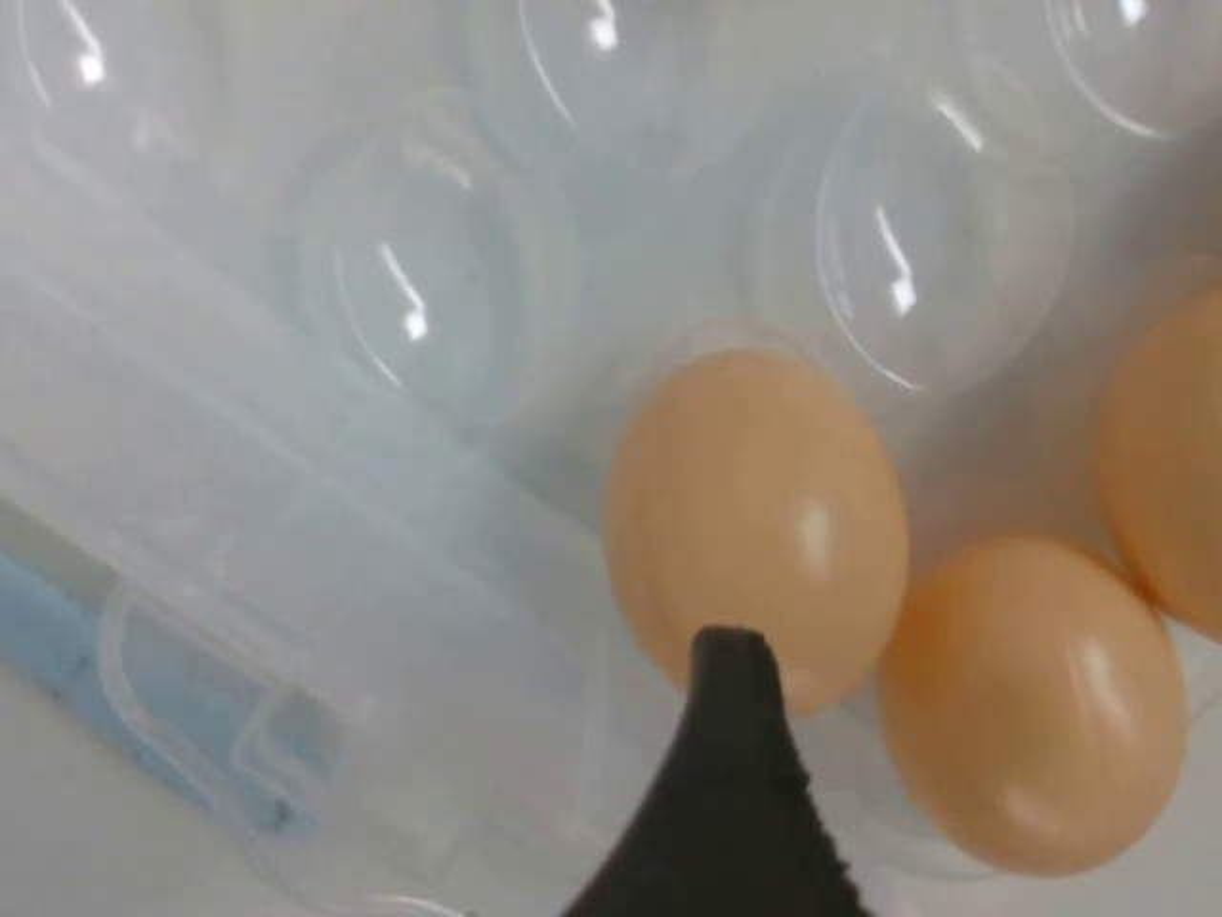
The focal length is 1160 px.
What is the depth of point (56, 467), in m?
0.208
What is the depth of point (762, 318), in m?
0.190
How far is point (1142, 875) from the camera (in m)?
0.222
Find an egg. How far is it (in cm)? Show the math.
Location: (758, 526)
Edges: (607, 490), (908, 563)
Size in the image = √((908 - 607)² + (563 - 490)²) = 310 px
Real size ≈ 4.4 cm
Distance = focal length × real size / size in the image = 1160 × 4.4 / 310 = 16.5 cm
